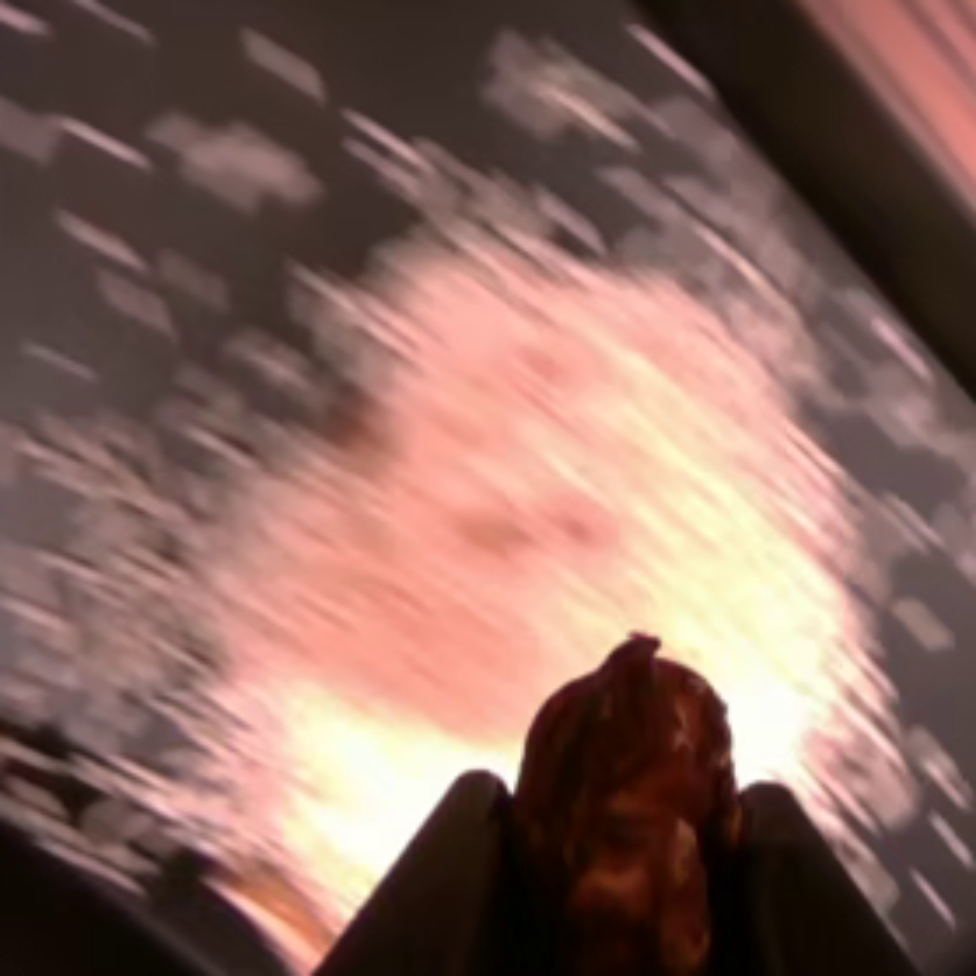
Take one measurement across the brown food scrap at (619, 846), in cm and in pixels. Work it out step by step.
True size ≈ 1.5 cm
Opposite edges: (522, 846), (732, 846)
Size in pixels = 732 - 522 = 210 px
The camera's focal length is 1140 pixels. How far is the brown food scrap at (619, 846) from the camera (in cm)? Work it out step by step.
Distance = focal length * true size / size in pixels = 1140 * 1.5 / 210 = 8.1 cm
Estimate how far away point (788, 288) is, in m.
0.17
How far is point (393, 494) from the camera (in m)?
0.18
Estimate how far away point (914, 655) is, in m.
0.19
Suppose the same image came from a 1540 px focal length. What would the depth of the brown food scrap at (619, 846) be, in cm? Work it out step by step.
Distance = focal length * true size / size in pixels = 1540 * 1.5 / 210 = 11.0 cm
